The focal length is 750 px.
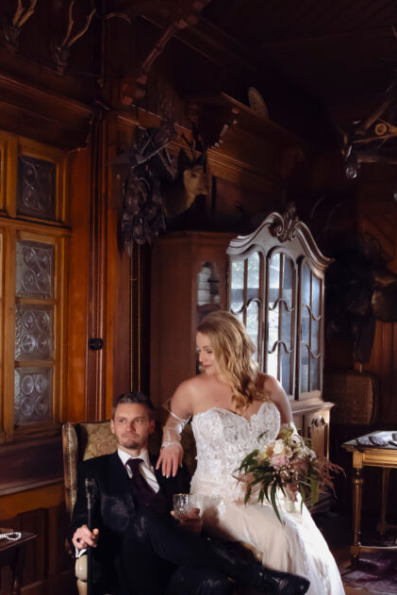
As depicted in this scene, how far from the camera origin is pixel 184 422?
12.1 ft

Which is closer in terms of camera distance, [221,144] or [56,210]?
[56,210]

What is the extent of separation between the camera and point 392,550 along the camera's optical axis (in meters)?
5.19

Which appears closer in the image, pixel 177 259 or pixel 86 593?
pixel 86 593

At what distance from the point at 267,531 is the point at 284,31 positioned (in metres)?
3.65

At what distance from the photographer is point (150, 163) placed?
4451mm

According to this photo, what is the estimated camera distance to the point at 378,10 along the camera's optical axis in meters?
5.00

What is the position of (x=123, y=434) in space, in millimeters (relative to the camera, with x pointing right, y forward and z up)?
(-331, 3245, -600)

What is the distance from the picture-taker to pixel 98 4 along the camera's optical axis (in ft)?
14.0

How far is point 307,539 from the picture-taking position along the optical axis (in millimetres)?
3307

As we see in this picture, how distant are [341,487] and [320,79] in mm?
3595

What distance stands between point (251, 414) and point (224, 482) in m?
0.36

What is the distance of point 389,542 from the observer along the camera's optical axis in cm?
563

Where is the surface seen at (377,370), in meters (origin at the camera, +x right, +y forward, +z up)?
(1.64, 6.79, -0.66)

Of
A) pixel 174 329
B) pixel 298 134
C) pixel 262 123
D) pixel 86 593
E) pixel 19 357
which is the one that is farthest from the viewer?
pixel 298 134

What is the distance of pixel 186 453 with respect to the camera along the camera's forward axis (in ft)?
12.3

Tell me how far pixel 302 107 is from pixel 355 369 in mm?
2393

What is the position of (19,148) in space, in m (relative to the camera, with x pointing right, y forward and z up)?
(-0.92, 3.92, 0.77)

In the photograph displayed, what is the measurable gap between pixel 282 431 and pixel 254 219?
2.28 m

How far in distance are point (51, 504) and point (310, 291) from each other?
3.04 m

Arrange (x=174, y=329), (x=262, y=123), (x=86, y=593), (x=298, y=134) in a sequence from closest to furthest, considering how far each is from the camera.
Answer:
(x=86, y=593) → (x=174, y=329) → (x=262, y=123) → (x=298, y=134)

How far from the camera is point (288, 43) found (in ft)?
18.4

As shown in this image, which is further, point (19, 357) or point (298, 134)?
point (298, 134)
